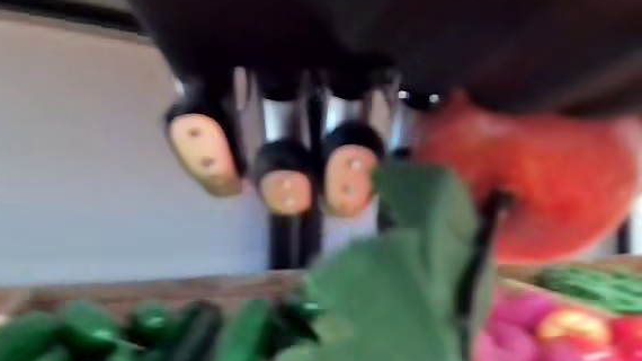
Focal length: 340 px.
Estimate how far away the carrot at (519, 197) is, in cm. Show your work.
Actual span ≈ 3.7 cm
Opposite edges: (507, 262), (536, 115)
Apparent span = √((536 - 507)² + (262 - 115)²) = 150 px
Depth = focal length × actual span / apparent span = 340 × 3.7 / 150 = 8.4 cm
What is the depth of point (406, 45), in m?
0.07
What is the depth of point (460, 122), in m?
0.08
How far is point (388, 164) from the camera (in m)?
0.08
